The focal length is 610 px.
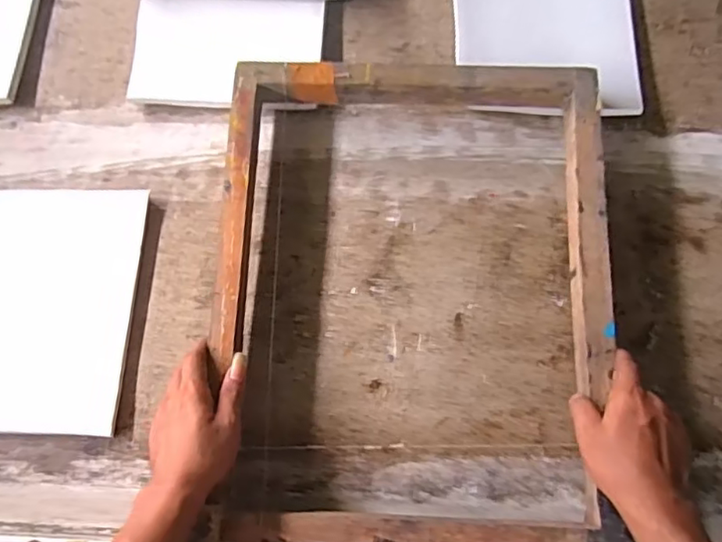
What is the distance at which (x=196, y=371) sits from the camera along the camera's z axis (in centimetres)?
56.2

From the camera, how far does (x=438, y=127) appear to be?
2.340 ft

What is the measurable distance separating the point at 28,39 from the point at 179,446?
1.814 feet

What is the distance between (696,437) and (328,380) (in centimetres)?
37.5

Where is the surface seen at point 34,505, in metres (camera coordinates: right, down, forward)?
(-0.330, 0.238, 0.603)

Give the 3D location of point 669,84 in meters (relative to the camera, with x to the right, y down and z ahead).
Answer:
(0.354, -0.214, 0.706)

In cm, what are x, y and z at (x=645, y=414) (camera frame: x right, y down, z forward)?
(24.0, 12.1, 50.8)

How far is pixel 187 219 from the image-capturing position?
2.269ft

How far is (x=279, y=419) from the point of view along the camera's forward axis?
624mm

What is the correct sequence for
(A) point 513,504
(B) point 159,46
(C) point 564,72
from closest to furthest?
(A) point 513,504 → (C) point 564,72 → (B) point 159,46

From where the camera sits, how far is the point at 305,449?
611mm

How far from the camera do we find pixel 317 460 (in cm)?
60.8

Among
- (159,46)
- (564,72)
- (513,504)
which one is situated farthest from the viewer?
(159,46)

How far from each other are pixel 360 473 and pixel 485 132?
406mm

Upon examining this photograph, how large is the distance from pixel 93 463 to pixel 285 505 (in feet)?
0.67

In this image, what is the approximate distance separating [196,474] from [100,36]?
0.56 m

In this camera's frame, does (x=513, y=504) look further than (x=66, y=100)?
No

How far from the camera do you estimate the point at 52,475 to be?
0.61m

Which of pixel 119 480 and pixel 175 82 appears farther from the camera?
pixel 175 82

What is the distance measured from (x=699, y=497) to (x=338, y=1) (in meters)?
0.68

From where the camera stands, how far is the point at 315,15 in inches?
29.22

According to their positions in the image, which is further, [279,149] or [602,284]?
[279,149]

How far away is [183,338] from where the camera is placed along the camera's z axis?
651mm
